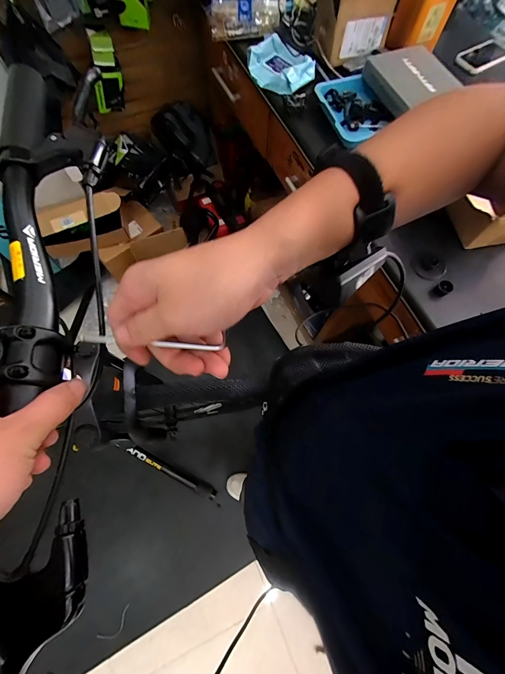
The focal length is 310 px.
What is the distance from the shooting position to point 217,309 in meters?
0.183

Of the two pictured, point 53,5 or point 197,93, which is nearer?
point 53,5

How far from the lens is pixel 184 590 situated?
4.041ft

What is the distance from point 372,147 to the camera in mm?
255

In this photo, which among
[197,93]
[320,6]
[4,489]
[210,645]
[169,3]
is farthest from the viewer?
[197,93]

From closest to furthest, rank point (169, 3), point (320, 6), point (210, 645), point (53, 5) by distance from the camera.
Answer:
point (320, 6), point (53, 5), point (169, 3), point (210, 645)

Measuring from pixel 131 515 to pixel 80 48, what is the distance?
1739 mm

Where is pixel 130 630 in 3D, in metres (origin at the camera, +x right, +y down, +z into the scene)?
(-0.464, 1.113, 1.160)

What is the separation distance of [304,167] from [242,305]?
0.821m

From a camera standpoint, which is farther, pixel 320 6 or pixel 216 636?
pixel 216 636

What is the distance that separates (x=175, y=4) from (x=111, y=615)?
221.4 centimetres

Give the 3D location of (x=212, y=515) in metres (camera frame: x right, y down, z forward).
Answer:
(-0.168, 0.747, 1.279)

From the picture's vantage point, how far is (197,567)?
125.5 centimetres

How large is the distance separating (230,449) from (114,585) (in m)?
0.664

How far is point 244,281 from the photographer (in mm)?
180

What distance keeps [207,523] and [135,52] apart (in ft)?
6.131

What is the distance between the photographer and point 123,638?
114.6 centimetres

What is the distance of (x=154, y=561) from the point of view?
1232 millimetres

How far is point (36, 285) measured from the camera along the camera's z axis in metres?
0.231

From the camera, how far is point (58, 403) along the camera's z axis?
0.199 m

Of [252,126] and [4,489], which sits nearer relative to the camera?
[4,489]

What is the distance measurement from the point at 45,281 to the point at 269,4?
111.4cm

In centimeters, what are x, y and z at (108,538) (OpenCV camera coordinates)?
(-56.5, 79.2, 119.9)
